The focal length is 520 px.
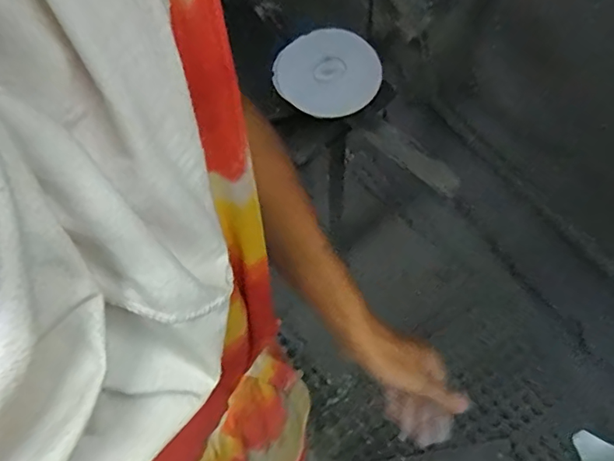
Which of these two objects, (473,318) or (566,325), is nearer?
(566,325)

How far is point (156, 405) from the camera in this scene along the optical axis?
261mm

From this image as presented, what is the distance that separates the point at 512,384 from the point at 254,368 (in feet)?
3.711

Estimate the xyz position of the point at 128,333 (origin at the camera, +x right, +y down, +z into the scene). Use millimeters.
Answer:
(-80, 46, 236)

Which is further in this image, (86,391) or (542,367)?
(542,367)

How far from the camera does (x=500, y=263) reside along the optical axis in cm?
155.7

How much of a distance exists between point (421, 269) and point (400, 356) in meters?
1.264

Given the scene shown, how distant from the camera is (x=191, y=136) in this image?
235mm

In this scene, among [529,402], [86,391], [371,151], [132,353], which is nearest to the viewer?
[86,391]

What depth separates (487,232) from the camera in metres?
1.574

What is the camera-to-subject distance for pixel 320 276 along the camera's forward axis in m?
0.480

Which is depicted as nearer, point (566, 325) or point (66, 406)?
point (66, 406)

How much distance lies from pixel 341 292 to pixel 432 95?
1.144 meters

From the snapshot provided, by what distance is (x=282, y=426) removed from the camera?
600mm

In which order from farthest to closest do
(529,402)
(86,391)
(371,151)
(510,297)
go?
(371,151) → (510,297) → (529,402) → (86,391)

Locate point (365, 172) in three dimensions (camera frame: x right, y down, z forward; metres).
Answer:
(0.206, -0.205, 1.850)

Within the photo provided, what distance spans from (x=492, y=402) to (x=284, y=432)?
3.061ft

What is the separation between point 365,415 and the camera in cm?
132.1

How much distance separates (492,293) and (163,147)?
4.918 feet

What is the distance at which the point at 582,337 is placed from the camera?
4.468 ft

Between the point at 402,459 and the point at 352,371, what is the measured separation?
23.6 cm

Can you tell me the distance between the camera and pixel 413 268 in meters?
1.724

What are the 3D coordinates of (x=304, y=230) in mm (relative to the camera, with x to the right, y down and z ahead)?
(-2, 0, 472)
